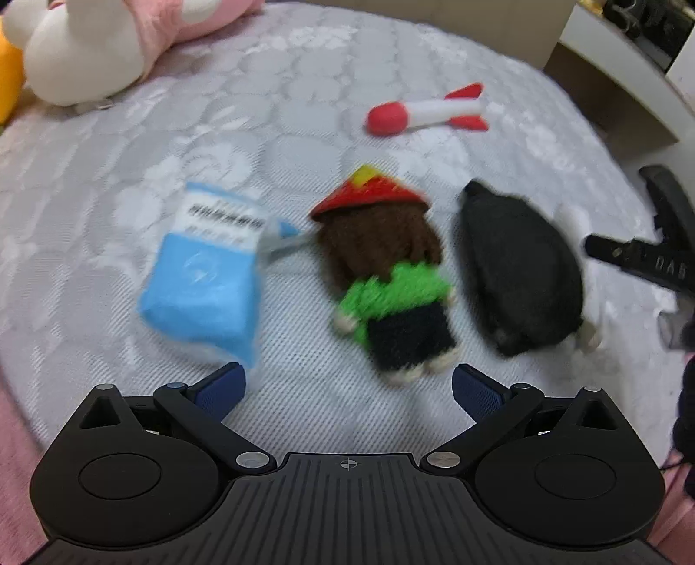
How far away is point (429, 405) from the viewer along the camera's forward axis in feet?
0.630

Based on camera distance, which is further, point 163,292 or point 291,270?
point 291,270

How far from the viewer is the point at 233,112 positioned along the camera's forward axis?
0.934 ft

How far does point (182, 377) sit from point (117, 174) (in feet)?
0.641

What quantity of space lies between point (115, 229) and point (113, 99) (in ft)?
0.747

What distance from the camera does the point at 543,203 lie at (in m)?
0.313

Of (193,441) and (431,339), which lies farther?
(431,339)

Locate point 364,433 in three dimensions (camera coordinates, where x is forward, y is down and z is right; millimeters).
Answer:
(178, 86, 10)

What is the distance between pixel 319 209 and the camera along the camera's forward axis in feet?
0.623

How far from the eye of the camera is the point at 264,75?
1.078 feet

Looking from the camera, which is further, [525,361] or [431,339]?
[525,361]

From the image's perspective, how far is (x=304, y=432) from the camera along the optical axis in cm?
17.2

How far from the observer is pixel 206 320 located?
151 mm

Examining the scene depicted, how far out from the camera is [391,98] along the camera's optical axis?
0.348 metres

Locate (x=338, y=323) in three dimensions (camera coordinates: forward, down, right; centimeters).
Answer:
(18.8, 2.1, -0.5)

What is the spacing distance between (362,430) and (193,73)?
433 mm

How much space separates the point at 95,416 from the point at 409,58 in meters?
0.571

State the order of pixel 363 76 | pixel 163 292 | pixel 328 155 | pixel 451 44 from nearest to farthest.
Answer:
pixel 163 292, pixel 328 155, pixel 363 76, pixel 451 44

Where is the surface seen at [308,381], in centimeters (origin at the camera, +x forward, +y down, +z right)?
(18.7, 5.6, -2.4)

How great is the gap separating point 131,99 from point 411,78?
1.227ft

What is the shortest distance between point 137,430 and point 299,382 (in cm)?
12.9

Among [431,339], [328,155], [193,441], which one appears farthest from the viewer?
[328,155]

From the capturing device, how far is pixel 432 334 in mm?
182
